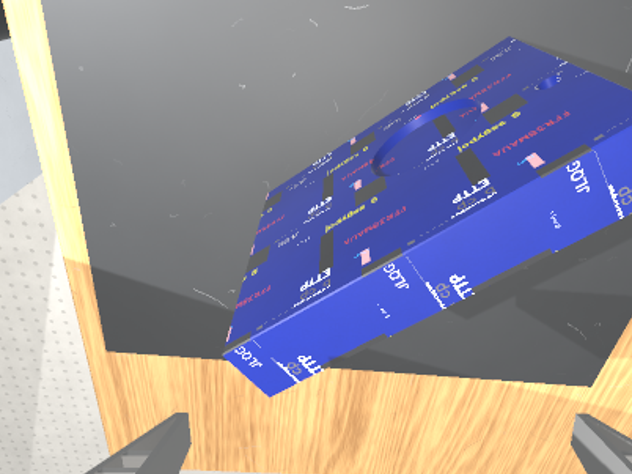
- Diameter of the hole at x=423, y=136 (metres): 0.051
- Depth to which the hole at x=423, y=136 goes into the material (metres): 0.004
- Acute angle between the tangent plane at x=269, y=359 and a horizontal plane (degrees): 0
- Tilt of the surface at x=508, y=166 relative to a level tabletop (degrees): 90
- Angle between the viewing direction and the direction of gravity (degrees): 29
